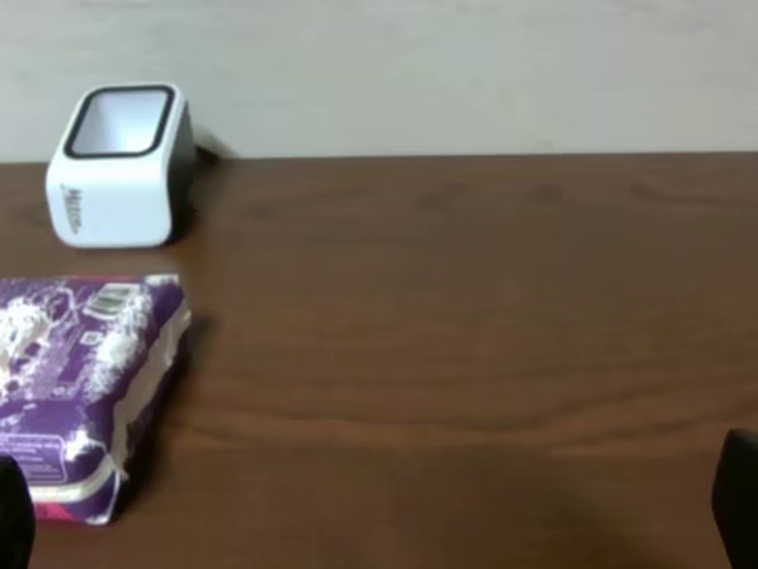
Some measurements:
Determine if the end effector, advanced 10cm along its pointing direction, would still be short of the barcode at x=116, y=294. Yes
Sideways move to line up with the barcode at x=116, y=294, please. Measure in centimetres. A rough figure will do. Best guess: 12cm to the left.
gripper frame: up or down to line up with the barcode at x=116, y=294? Shift down.
